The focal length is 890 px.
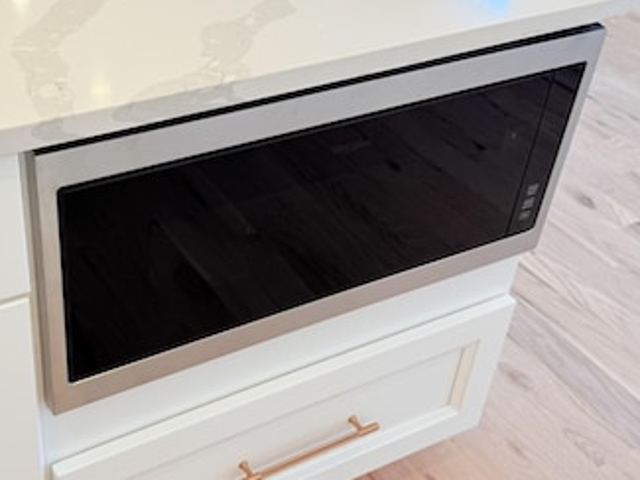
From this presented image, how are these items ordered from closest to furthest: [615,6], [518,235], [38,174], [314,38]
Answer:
[38,174] → [314,38] → [615,6] → [518,235]

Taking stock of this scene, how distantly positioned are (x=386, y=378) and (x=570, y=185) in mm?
1287

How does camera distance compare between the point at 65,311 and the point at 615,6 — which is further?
the point at 615,6

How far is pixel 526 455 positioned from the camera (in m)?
1.67

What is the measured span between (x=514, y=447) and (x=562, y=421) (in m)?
0.12

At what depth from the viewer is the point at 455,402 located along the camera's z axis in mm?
1463

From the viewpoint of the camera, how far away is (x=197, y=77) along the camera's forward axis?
2.70 ft

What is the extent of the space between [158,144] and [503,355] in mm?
1210

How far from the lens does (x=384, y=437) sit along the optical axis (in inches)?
55.3

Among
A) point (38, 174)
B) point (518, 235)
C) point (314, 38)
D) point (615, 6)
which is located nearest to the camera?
point (38, 174)

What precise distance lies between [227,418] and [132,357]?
19 cm

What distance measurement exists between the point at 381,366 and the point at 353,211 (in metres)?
0.27

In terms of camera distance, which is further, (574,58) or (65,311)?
(574,58)

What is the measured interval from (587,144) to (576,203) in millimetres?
324

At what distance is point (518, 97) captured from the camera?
1137 millimetres

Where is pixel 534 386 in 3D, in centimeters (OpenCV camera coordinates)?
(41, 28, 181)

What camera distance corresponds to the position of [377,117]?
101 cm

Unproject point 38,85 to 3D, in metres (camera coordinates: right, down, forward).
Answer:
(-0.25, -0.14, 0.77)

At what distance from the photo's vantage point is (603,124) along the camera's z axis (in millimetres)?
2703

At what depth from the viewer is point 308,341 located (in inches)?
46.7

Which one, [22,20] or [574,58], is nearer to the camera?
[22,20]

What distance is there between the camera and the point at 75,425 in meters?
1.02

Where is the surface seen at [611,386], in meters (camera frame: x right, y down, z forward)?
(0.56, 0.28, 1.84)
